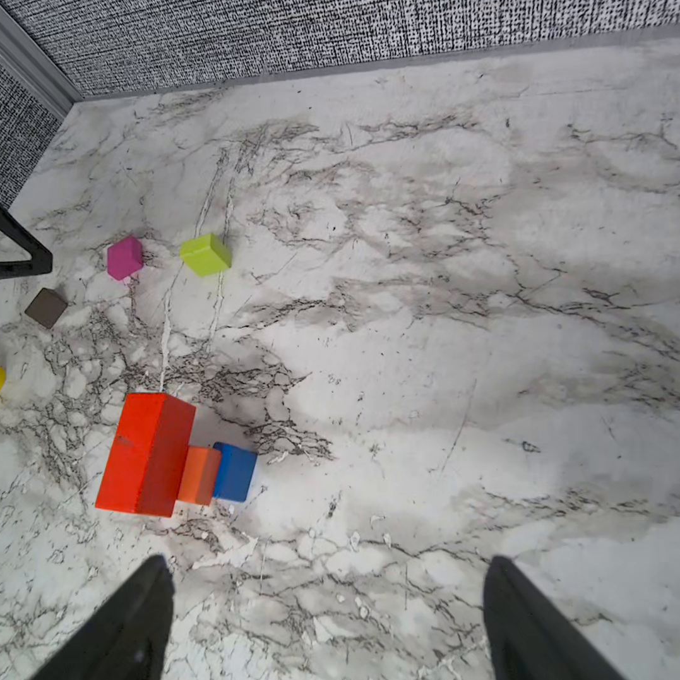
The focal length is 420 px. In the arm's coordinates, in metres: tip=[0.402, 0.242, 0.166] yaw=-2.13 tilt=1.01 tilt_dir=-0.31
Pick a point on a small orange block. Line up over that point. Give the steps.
Small orange block: pixel (199, 475)
Where the gripper would land: (430, 580)
Error right in the picture ~ -0.117 m
Error up in the picture ~ 0.051 m
Picture right, in the arm's axes = (cos(yaw), sin(yaw)) = (cos(-2.13), sin(-2.13)) = (-0.531, -0.848)
Picture up, in the arm's axes = (-sin(yaw), cos(yaw)) = (0.848, -0.531)
Move = error right * picture right + error up * picture up = -0.117 * (-0.531, -0.848) + 0.051 * (0.848, -0.531) = (0.105, 0.072) m
Goal = tip + move = (0.402, 0.242) + (0.105, 0.072) = (0.507, 0.314) m
Length of the move = sqrt(0.105**2 + 0.072**2) = 0.127 m
Lined up before moving (within 0.02 m)? 0.127 >= 0.02, so no
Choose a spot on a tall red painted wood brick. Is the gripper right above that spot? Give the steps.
Tall red painted wood brick: pixel (146, 454)
Where the gripper would land: (430, 580)
Error right in the picture ~ -0.130 m
Error up in the picture ~ 0.057 m
Picture right, in the arm's axes = (cos(yaw), sin(yaw)) = (cos(-2.13), sin(-2.13)) = (-0.531, -0.848)
Picture up, in the arm's axes = (-sin(yaw), cos(yaw)) = (0.848, -0.531)
Move = error right * picture right + error up * picture up = -0.130 * (-0.531, -0.848) + 0.057 * (0.848, -0.531) = (0.117, 0.080) m
Goal = tip + move = (0.402, 0.242) + (0.117, 0.080) = (0.519, 0.322) m
Length of the move = sqrt(0.117**2 + 0.080**2) = 0.142 m
Lined up (within 0.02 m)? 0.142 >= 0.02, so no
